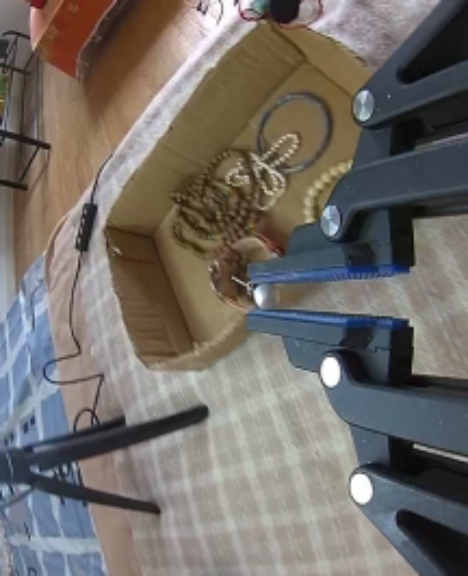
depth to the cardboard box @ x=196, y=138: 31.9cm.
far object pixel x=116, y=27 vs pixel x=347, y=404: Pixel x=116, y=27.
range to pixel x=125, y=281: 33.3cm.
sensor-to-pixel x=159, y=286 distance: 35.5cm.
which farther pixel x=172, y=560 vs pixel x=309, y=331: Pixel x=172, y=560.
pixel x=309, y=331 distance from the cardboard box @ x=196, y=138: 27.4cm.
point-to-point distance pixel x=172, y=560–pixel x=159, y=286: 29.0cm.
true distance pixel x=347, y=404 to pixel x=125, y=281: 28.6cm.
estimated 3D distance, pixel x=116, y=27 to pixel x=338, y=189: 176.3cm.
